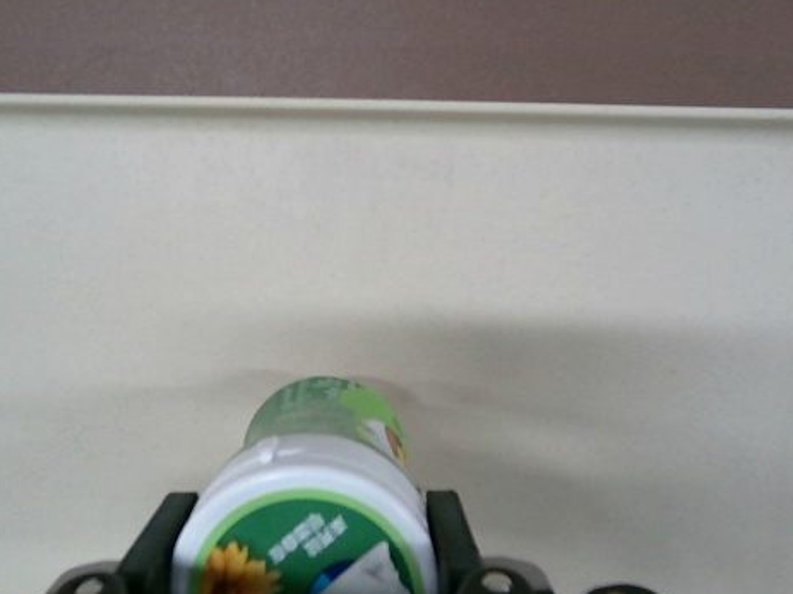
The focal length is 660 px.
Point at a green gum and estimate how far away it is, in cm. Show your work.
Pixel: (309, 562)
Edges: (177, 538), (430, 538)
Size in the image = 430 - 177 = 253 px
True size ~ 4.8 cm
Distance = focal length * true size / size in the image = 660 * 4.8 / 253 = 12.5 cm
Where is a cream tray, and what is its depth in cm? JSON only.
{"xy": [571, 271], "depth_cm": 22.6}
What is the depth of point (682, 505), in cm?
23.3
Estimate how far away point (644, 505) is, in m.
0.233
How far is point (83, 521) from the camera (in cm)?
24.2
